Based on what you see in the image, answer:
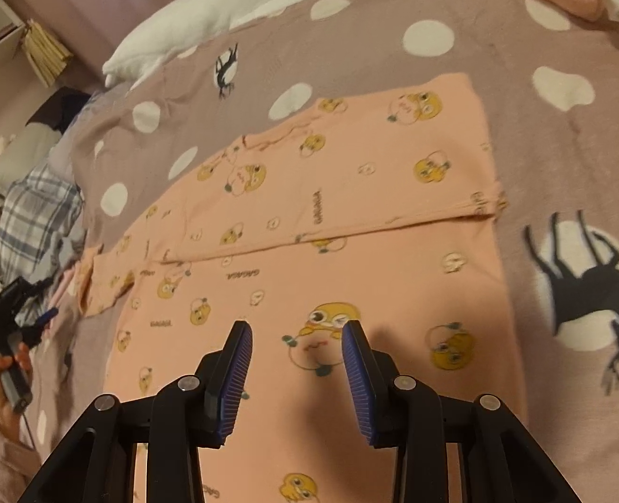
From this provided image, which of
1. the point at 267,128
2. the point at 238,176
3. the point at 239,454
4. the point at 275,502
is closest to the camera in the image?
the point at 275,502

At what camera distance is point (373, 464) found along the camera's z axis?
0.362 feet

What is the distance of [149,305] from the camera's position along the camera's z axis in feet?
0.874

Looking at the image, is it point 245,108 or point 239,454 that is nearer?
point 239,454

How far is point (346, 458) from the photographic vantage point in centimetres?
11.8

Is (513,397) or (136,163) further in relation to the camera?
(136,163)

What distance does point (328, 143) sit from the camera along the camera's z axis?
25.7cm

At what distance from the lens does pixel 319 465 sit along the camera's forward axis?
121 mm

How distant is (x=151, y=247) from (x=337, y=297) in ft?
0.858

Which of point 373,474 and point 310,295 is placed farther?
point 310,295

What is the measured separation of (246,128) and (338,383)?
0.343 m

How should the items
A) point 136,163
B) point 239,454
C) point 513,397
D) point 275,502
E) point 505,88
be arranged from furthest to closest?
point 136,163 > point 505,88 > point 239,454 > point 275,502 > point 513,397

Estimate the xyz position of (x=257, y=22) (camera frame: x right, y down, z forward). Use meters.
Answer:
(-0.090, -0.417, 0.406)

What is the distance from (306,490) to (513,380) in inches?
4.55

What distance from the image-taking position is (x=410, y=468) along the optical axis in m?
0.047

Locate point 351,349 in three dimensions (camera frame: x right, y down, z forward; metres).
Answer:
(0.015, 0.035, 0.099)

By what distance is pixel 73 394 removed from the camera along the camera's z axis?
27.4cm

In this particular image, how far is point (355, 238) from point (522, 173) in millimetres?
122

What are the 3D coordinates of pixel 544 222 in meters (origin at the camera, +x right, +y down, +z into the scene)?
(0.133, -0.017, 0.126)

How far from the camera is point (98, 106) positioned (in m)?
0.782

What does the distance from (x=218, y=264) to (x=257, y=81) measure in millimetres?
304

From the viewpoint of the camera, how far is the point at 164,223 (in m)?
0.337

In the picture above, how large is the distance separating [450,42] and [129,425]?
40.9cm
